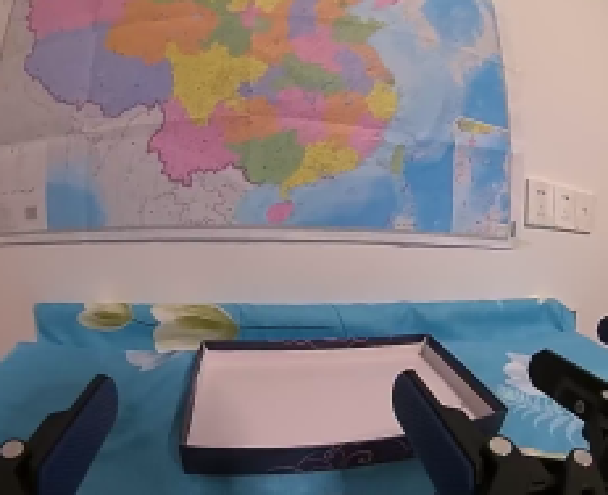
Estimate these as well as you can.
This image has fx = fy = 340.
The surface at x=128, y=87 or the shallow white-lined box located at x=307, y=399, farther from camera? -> the surface at x=128, y=87
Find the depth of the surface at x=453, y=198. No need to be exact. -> 51 centimeters
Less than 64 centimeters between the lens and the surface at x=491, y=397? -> yes
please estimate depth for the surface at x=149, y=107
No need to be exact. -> 42 centimeters
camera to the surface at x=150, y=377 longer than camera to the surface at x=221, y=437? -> yes
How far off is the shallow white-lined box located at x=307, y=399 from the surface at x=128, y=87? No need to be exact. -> 47 centimeters
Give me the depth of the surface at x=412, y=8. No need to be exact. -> 45 centimeters
